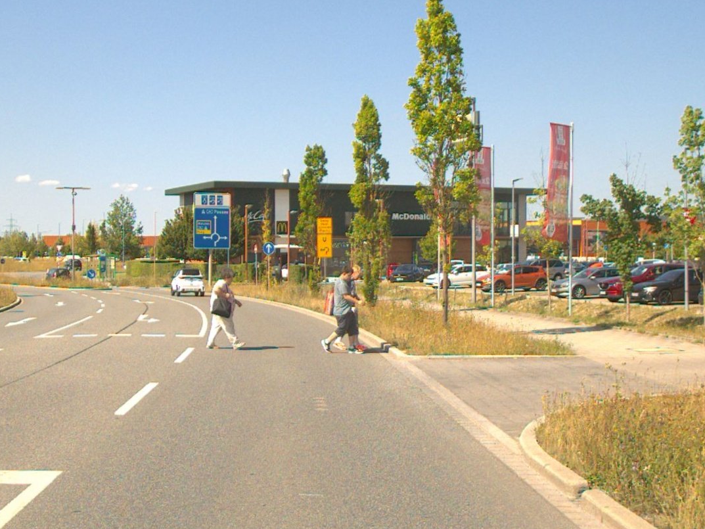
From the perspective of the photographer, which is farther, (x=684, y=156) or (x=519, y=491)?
(x=684, y=156)

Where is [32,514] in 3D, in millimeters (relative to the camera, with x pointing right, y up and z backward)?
(-1979, -1476, -6426)

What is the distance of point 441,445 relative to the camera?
376 inches

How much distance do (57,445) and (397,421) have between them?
11.6ft

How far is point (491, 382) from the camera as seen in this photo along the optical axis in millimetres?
14534

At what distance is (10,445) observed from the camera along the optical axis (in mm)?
8851

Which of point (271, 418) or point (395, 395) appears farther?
point (395, 395)

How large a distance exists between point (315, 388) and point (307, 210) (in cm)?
3080

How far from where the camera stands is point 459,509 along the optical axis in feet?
22.9

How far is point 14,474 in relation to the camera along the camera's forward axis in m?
7.64

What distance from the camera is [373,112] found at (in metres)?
33.7

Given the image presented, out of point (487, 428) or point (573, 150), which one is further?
point (573, 150)

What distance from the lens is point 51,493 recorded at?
7.07m

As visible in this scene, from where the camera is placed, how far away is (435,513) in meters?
6.91

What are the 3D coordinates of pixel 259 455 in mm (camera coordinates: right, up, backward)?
(-764, -1496, -8711)

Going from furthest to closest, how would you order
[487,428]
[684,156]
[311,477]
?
[684,156], [487,428], [311,477]

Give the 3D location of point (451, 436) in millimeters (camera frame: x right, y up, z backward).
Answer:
(919, -1527, -9992)

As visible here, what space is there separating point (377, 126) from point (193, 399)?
881 inches

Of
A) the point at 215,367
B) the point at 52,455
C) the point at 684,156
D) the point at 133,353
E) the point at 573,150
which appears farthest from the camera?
the point at 573,150

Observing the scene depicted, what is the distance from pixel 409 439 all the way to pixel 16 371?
7563 mm

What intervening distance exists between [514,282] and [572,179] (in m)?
19.4

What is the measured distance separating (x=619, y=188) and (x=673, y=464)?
28.8 metres

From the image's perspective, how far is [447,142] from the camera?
75.9 feet
